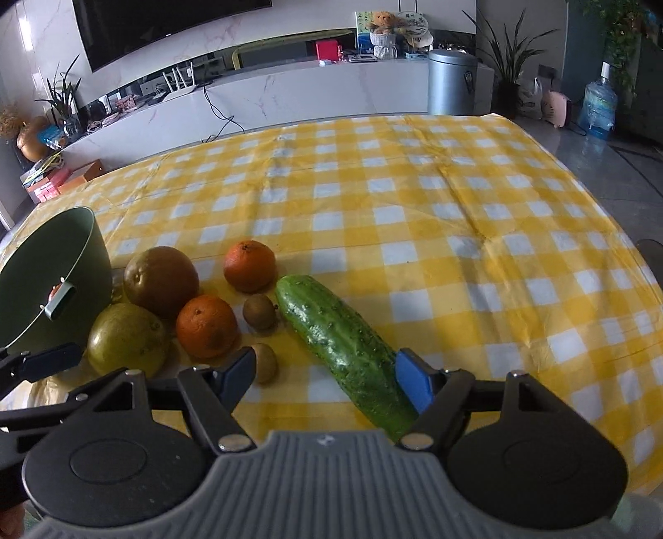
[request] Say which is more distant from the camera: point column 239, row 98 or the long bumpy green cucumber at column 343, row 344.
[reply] point column 239, row 98
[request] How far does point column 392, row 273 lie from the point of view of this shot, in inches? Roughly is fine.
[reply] 10 in
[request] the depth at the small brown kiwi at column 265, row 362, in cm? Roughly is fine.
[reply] 19 cm
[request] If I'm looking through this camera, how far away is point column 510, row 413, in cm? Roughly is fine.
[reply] 6 cm
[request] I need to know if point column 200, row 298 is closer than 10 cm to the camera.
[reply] no
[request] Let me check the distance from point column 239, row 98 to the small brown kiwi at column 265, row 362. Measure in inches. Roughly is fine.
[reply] 65 in
